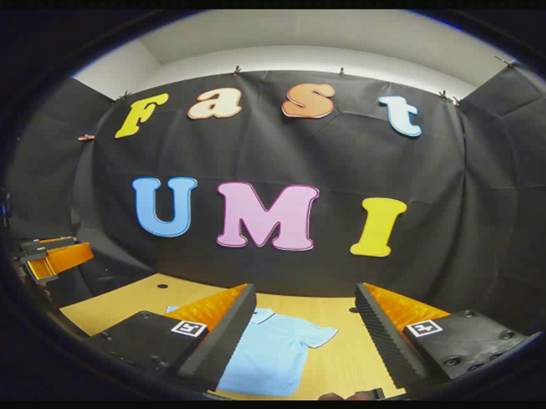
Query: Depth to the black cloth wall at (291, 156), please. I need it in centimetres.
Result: Around 70.3 centimetres.
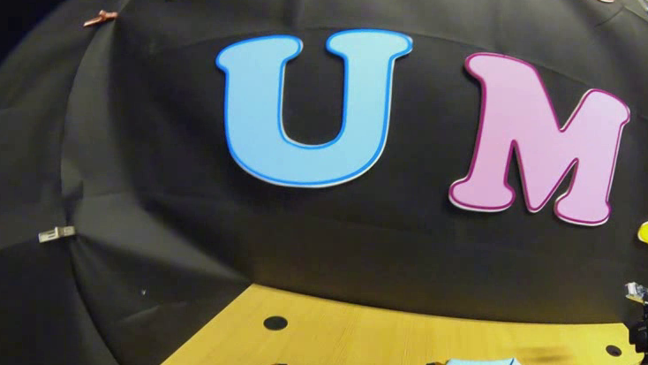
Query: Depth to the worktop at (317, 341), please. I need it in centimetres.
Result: Around 46.7 centimetres.
